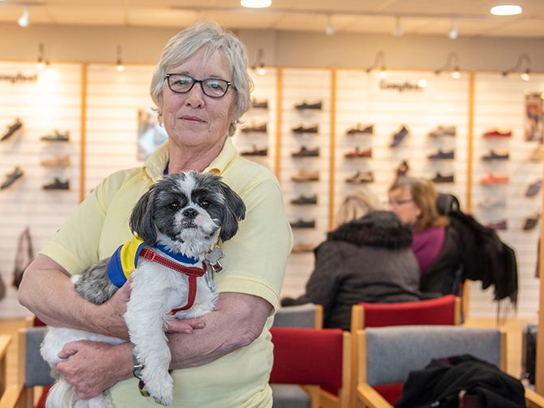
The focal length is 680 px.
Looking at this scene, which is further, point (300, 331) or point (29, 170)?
point (29, 170)

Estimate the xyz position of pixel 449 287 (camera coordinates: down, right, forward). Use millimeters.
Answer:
(549, 1165, 4690)

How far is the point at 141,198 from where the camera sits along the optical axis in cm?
148

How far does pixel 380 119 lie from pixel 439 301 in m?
4.47

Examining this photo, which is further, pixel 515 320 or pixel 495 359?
pixel 515 320

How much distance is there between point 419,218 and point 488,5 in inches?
106

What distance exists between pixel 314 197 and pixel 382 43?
77.4 inches

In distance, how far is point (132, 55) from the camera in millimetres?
7397

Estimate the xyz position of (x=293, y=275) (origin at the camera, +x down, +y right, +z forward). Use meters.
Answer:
(0.81, 0.23, 7.73)

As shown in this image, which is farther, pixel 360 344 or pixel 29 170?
pixel 29 170

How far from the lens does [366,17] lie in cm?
695

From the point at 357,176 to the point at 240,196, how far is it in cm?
632

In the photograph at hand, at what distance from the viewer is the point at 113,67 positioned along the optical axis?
7.28 metres

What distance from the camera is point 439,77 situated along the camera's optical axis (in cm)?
807

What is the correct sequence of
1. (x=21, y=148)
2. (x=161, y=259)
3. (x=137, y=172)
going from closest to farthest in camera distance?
(x=161, y=259)
(x=137, y=172)
(x=21, y=148)

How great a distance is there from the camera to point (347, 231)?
382 cm

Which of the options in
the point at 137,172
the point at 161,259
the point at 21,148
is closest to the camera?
the point at 161,259

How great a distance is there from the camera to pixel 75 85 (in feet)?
23.7

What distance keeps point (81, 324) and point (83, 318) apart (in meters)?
0.03

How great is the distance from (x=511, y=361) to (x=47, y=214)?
4.79 meters

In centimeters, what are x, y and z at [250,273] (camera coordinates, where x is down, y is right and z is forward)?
(15, -5, 147)

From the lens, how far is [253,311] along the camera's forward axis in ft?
4.77

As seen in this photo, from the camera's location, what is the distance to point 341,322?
3.88 meters
